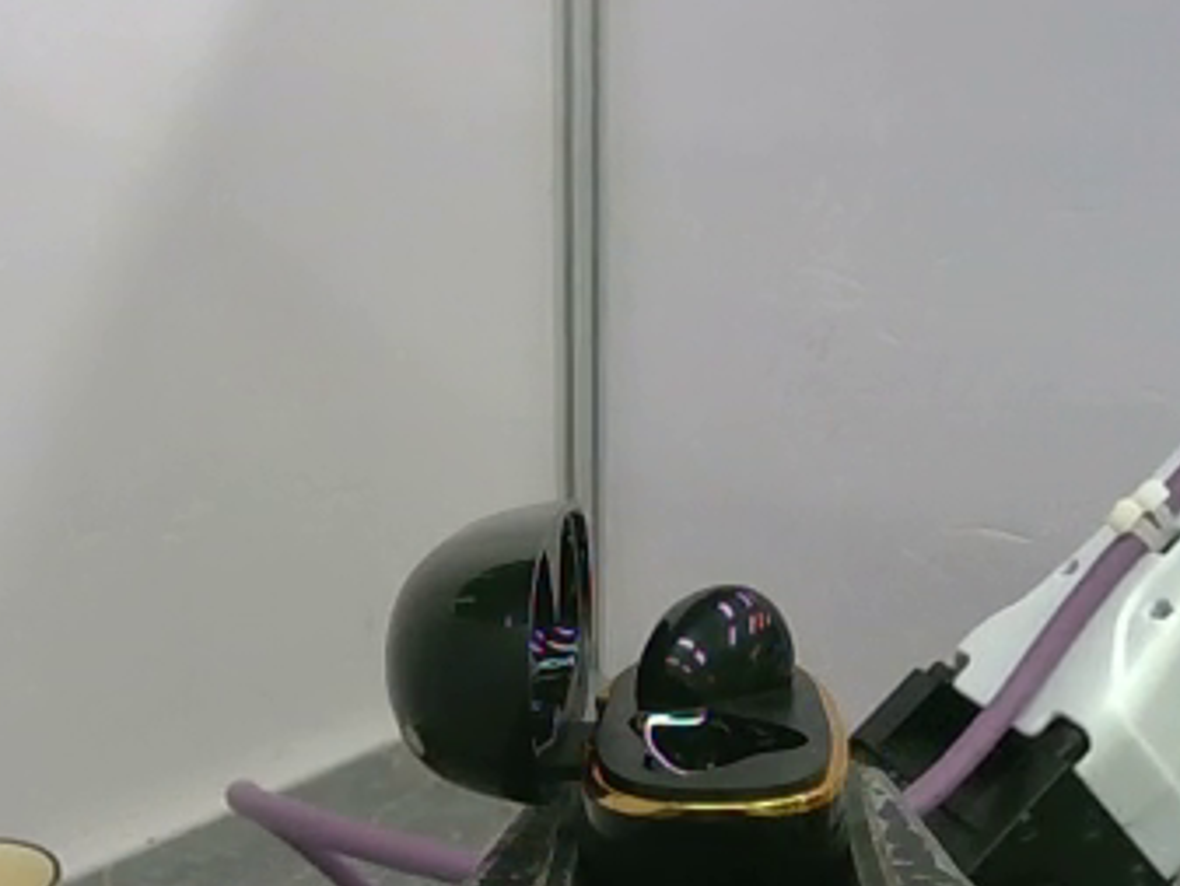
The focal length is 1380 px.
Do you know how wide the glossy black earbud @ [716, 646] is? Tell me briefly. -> Maybe 0.015 m.
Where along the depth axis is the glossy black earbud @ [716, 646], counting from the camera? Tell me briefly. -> Looks like 0.135 m.
